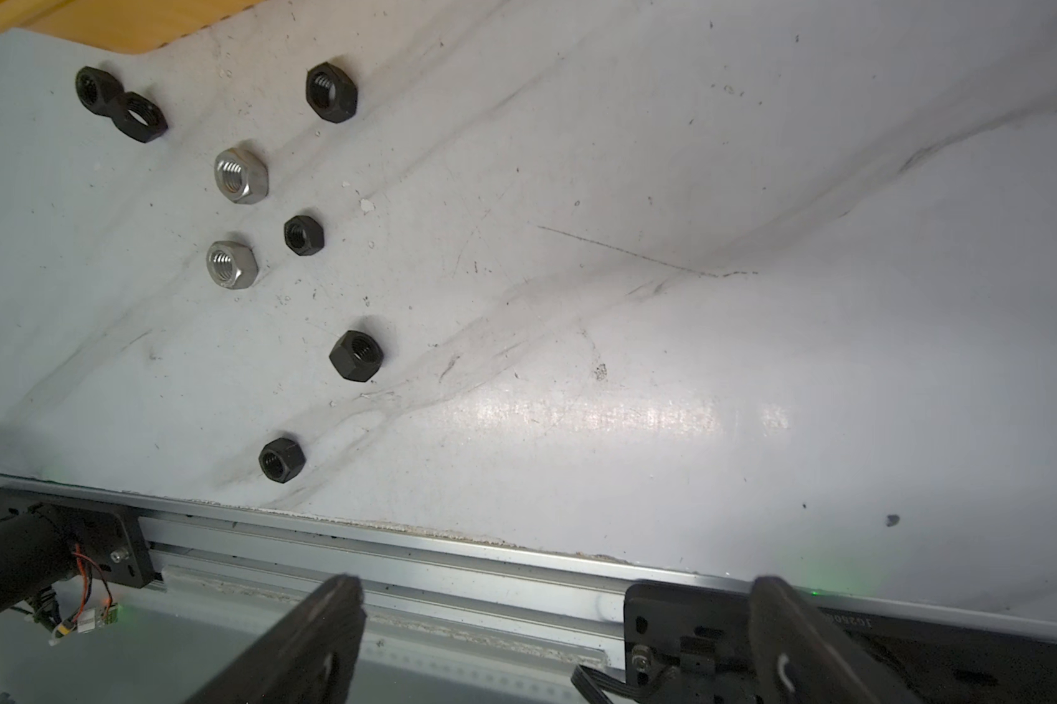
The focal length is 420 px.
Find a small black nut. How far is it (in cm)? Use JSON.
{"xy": [304, 231], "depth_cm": 22.3}
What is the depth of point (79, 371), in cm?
32.3
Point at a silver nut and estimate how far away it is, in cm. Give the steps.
Pixel: (241, 175)
Endpoints: (214, 176), (268, 176)
Apparent span = 268 - 214 = 54 px
Physical span ≈ 2.9 cm
Depth = focal length * physical span / apparent span = 420 * 2.9 / 54 = 22.6 cm
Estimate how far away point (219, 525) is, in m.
0.33
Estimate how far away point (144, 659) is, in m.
0.40
